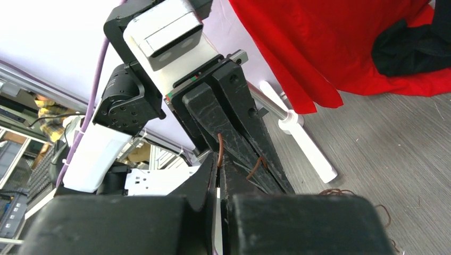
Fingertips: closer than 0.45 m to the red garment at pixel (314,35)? Yep
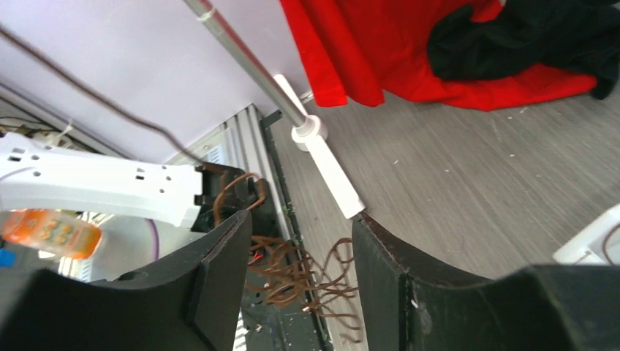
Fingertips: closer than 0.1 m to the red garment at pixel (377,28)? Nope
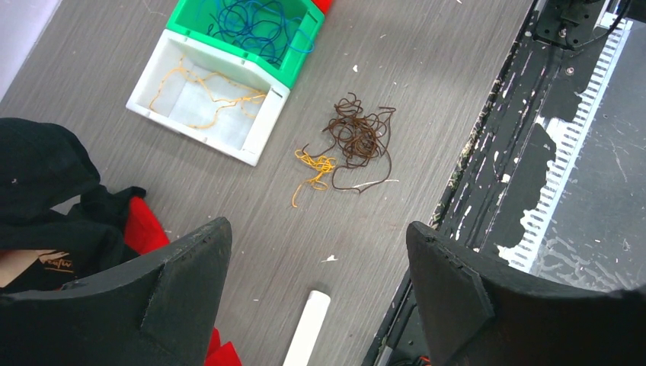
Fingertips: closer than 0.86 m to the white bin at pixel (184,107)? Yep
